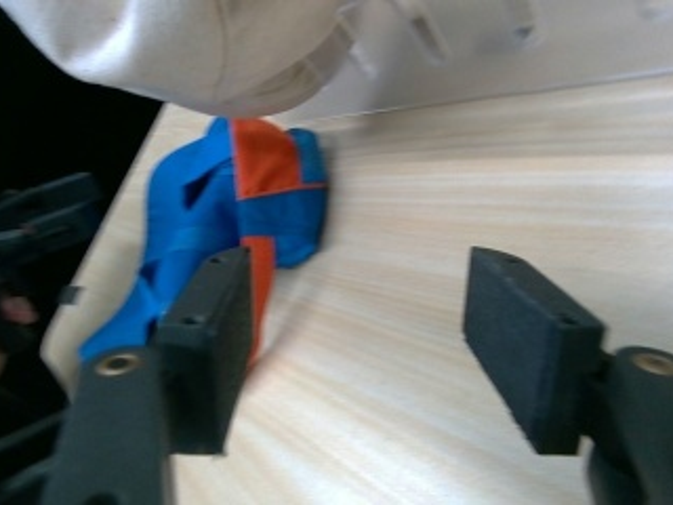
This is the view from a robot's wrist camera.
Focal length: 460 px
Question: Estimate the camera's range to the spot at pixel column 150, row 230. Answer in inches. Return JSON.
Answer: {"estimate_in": 14.3}

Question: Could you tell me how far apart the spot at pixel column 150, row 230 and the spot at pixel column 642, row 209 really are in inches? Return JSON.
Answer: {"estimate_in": 12.9}

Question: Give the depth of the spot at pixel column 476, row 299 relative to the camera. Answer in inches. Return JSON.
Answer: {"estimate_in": 4.1}

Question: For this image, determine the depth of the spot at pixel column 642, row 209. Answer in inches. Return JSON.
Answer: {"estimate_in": 5.8}

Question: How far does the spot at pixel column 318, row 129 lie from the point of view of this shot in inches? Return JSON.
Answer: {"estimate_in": 11.5}

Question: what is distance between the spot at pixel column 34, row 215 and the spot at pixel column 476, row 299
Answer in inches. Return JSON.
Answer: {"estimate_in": 13.9}

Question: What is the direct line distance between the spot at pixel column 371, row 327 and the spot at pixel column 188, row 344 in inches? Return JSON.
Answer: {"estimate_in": 5.4}

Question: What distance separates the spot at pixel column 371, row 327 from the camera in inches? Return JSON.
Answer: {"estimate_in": 7.8}

